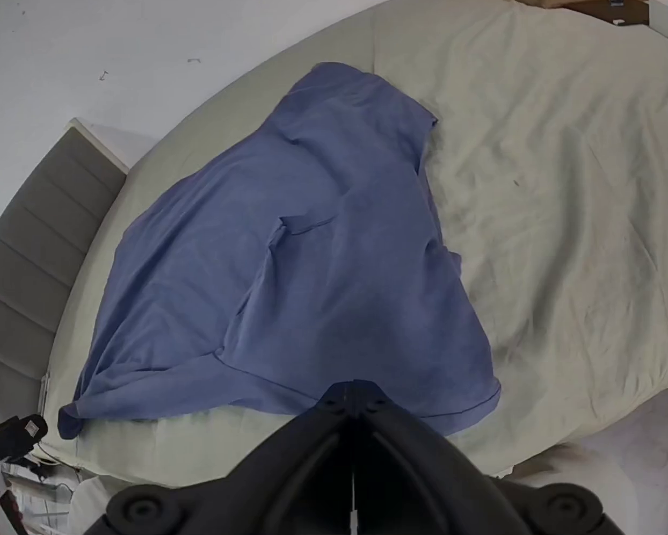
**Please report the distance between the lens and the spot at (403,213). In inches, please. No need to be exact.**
approximately 10 inches

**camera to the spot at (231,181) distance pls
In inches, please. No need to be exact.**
approximately 17 inches

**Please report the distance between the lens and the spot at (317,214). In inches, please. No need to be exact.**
approximately 12 inches

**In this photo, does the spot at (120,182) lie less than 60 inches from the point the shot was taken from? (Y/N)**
Y

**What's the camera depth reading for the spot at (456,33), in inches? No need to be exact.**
approximately 16 inches

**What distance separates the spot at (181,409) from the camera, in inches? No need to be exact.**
approximately 10 inches

